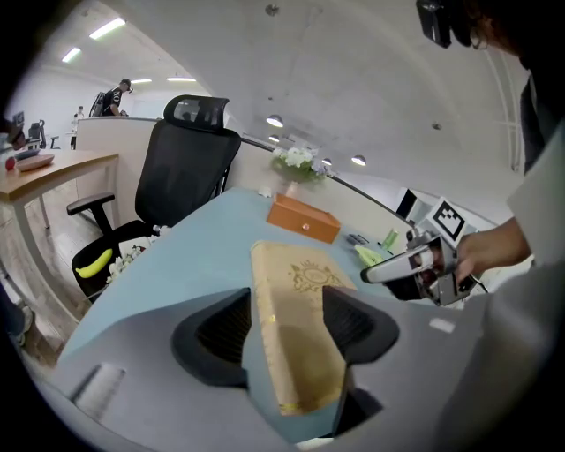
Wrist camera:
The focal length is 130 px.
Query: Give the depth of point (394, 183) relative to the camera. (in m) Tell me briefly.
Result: 3.71 m.
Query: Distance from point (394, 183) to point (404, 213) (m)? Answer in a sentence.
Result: It comes to 1.17 m.
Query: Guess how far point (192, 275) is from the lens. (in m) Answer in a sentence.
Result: It's about 0.15 m away.
